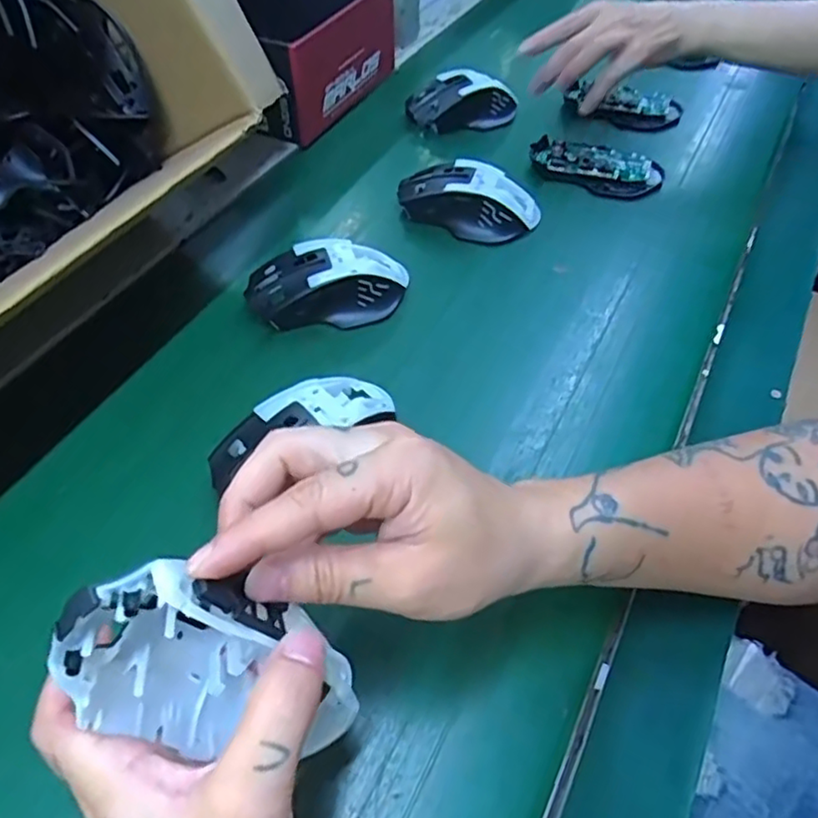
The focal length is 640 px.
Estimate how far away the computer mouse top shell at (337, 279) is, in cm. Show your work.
Edge pixels: (245, 288), (409, 283)
Physical size ≈ 11.7 cm
Size in pixels = sqrt((409 - 245)^2 + (288 - 283)^2) = 164 px
Depth = focal length * physical size / size in pixels = 640 * 11.7 / 164 = 45.7 cm
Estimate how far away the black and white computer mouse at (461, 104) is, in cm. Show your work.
Edge pixels: (405, 104), (516, 98)
Physical size ≈ 10.7 cm
Size in pixels = sqrt((516 - 405)^2 + (104 - 98)^2) = 111 px
Depth = focal length * physical size / size in pixels = 640 * 10.7 / 111 = 61.7 cm
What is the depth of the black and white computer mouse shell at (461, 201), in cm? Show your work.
Edge pixels: (406, 177), (536, 228)
Physical size ≈ 11.2 cm
Size in pixels = sqrt((536 - 406)^2 + (228 - 177)^2) = 140 px
Depth = focal length * physical size / size in pixels = 640 * 11.2 / 140 = 51.2 cm
